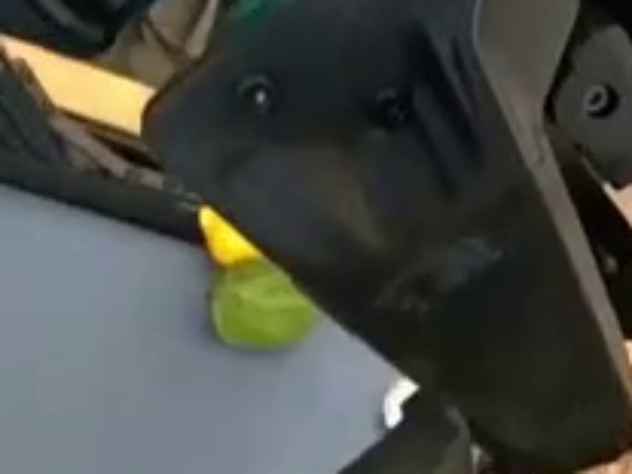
From the viewpoint of this photo, the spot at (490, 310) is 116 mm away.
The spot at (276, 19) is at a depth of 132 mm.
Measured from the camera, the farther of the spot at (248, 47) and the spot at (499, 429) is the spot at (248, 47).
The spot at (508, 304) sits 114 mm from the camera.
The distance of the spot at (499, 429) from the spot at (276, 19) is about 59 mm.
The image puts the spot at (548, 169) at a depth of 120 mm.
The camera depth at the spot at (428, 126) is 129 mm.
